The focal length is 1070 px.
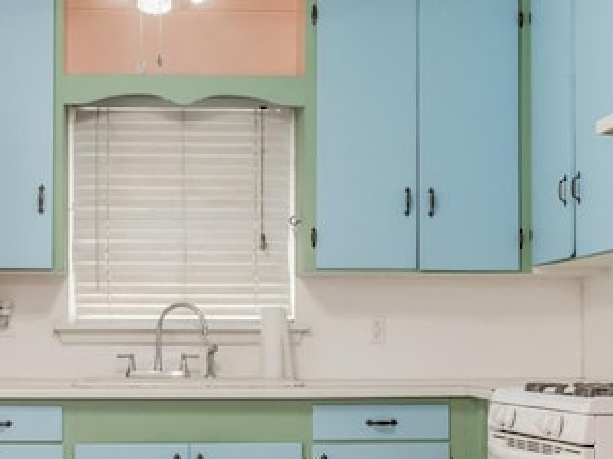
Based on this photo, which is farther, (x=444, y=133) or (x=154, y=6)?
(x=444, y=133)

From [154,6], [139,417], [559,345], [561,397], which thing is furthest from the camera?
[559,345]

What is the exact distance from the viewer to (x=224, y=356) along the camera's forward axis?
4.34 m

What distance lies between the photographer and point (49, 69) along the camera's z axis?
410 centimetres

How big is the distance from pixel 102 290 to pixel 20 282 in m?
0.33

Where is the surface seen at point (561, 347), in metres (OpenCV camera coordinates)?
(1.06, 0.49, 4.54)

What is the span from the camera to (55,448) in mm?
3757

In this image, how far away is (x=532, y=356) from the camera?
14.9 feet

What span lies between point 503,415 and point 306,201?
152 cm

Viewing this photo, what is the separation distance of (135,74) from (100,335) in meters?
1.05

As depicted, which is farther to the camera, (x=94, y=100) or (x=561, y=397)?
(x=94, y=100)

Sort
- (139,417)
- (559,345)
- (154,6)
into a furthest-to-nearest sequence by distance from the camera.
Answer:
(559,345) > (139,417) > (154,6)

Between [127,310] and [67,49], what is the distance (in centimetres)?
107

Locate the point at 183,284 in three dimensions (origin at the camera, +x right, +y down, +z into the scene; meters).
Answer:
(-0.50, 0.23, 4.39)

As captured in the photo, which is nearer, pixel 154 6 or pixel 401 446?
pixel 154 6

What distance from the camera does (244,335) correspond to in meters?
4.36

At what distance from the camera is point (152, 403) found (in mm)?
3808

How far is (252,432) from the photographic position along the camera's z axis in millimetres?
3849

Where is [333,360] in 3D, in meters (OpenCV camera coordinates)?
(0.11, 0.54, 4.42)

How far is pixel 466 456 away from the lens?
13.0 feet

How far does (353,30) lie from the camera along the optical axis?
4.26m

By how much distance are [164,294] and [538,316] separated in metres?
1.56

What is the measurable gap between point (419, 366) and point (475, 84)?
1156mm
